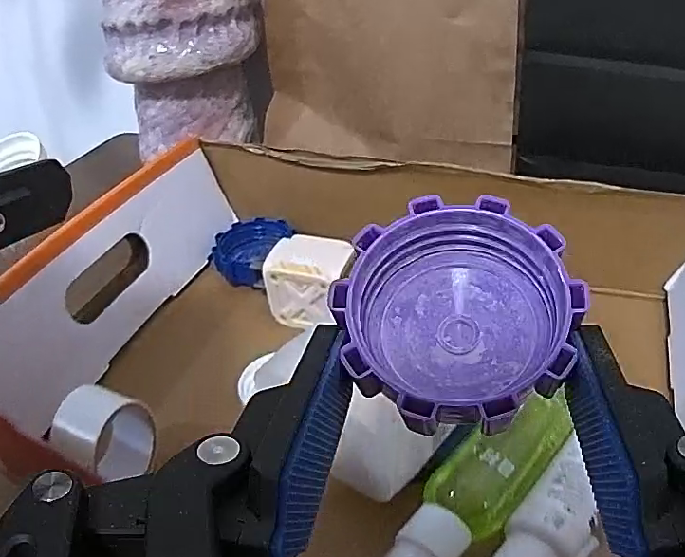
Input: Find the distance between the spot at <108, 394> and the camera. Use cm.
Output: 22.6 cm
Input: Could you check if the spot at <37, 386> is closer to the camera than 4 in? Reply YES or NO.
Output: NO
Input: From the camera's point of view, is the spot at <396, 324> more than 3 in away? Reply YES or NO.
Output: YES
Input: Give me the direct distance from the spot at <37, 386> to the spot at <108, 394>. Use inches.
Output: 2.3 in
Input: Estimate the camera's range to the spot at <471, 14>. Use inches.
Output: 13.0 in
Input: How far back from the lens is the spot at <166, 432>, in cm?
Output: 26.0 cm
